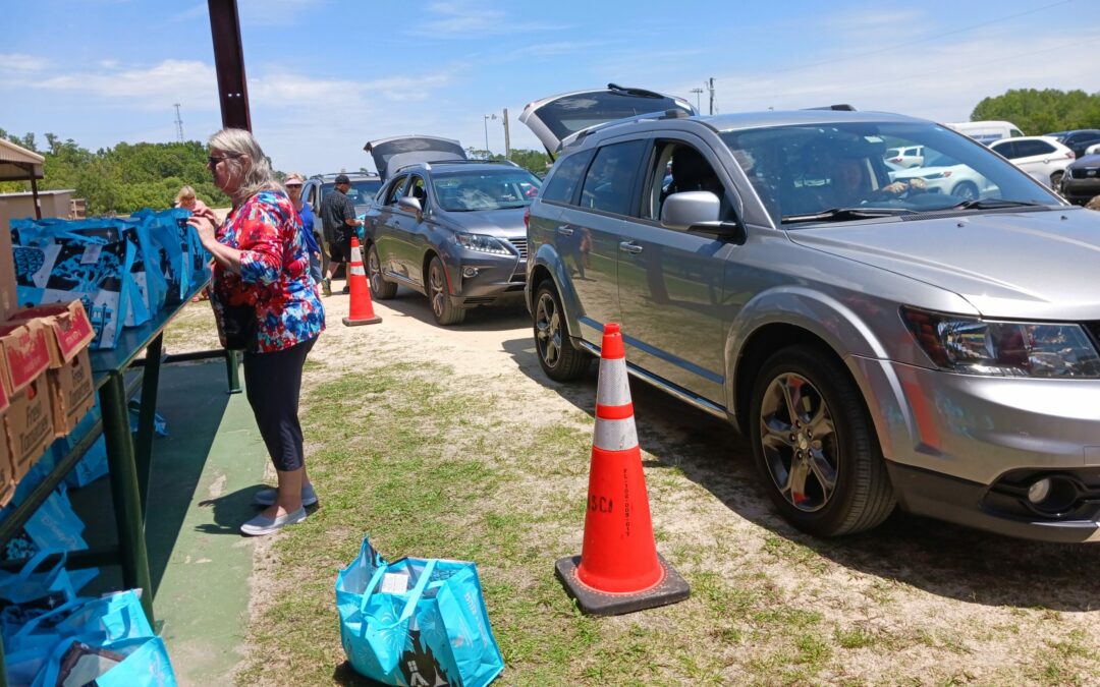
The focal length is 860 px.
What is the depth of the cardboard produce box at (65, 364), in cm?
231.8
